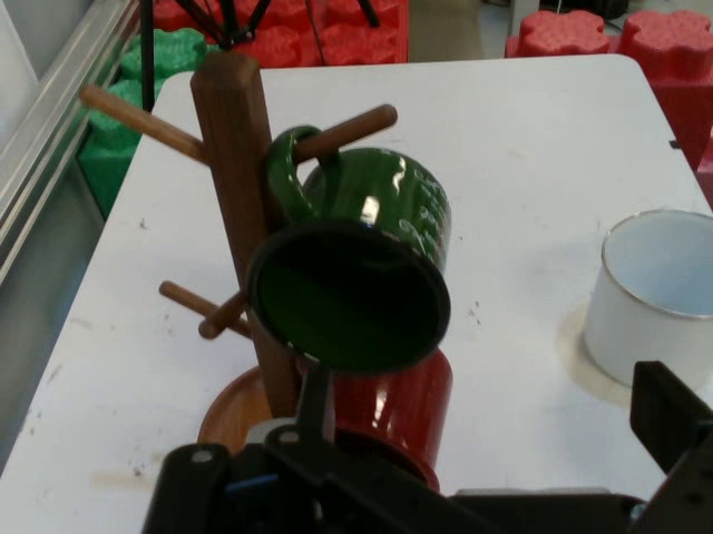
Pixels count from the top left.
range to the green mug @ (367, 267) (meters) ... 0.361
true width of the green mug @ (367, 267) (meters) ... 0.073
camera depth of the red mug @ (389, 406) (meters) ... 0.373
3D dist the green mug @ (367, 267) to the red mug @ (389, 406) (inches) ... 3.1
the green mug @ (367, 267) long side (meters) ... 0.105
